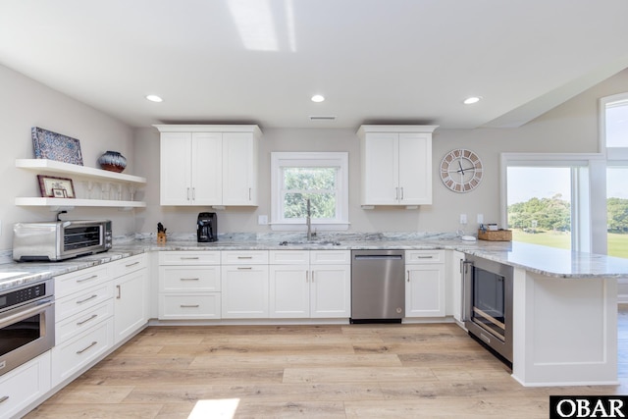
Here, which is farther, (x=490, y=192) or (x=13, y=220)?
(x=490, y=192)

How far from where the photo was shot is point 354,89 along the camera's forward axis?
247 cm

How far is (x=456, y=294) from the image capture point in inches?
118

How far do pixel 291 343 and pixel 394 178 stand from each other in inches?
82.3

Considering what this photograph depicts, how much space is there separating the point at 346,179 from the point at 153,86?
2.24 meters

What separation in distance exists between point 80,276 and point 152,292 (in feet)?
3.30

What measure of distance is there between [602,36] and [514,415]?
233cm

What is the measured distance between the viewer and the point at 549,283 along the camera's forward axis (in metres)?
1.94

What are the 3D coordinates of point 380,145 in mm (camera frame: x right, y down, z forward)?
(770, -741, 3295)

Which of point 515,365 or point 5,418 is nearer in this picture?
point 5,418

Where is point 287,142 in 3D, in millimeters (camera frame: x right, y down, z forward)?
(-331, -848, 3605)

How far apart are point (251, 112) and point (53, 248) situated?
2055 mm

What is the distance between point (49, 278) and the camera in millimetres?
1789

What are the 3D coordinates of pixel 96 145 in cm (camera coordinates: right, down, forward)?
(-227, -67, 296)

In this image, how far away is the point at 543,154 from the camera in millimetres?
3633

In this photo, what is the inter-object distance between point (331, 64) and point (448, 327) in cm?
281

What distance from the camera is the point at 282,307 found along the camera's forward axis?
3.01 metres

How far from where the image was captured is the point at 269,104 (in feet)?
9.24

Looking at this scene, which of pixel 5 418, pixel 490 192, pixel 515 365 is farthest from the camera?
pixel 490 192

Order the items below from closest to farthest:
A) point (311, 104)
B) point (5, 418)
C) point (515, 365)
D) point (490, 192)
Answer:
point (5, 418) → point (515, 365) → point (311, 104) → point (490, 192)

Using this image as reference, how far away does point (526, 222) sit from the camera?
3719 millimetres

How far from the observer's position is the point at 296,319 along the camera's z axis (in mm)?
3031

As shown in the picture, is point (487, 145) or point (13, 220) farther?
point (487, 145)
